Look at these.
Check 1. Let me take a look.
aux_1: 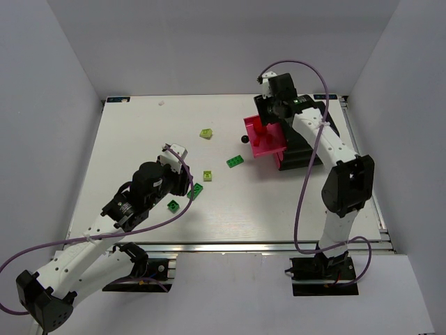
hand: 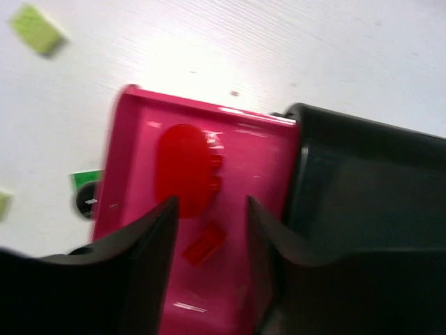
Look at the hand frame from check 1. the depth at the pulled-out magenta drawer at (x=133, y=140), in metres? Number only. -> 0.204
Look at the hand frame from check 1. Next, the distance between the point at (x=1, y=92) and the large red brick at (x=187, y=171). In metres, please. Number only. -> 0.271
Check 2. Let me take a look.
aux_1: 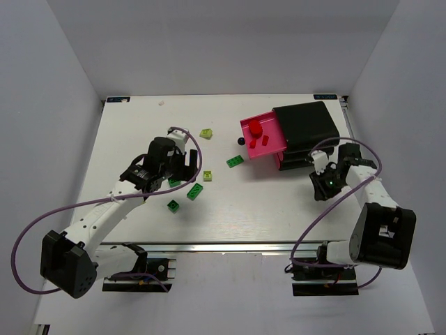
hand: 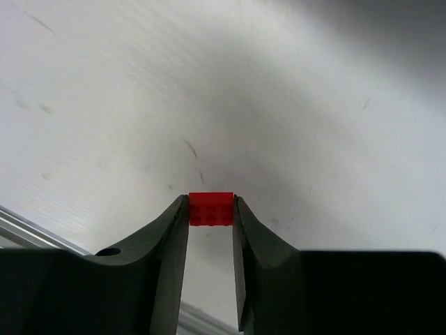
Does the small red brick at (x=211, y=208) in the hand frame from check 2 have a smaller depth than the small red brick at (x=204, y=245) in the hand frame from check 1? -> Yep
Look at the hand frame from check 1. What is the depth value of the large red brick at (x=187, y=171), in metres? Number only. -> 0.186
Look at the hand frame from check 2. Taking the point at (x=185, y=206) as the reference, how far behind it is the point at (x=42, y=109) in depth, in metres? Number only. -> 0.052
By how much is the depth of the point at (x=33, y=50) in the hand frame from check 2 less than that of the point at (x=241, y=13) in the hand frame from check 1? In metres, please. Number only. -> 0.156
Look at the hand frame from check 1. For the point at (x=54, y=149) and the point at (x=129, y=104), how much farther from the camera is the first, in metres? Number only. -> 0.127
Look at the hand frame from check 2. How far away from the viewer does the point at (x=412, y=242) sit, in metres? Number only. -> 0.207
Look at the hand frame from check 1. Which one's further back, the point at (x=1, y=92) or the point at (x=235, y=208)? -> point at (x=1, y=92)
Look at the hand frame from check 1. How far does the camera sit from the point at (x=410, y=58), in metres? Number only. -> 0.343
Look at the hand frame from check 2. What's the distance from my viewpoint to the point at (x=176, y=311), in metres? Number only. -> 0.102
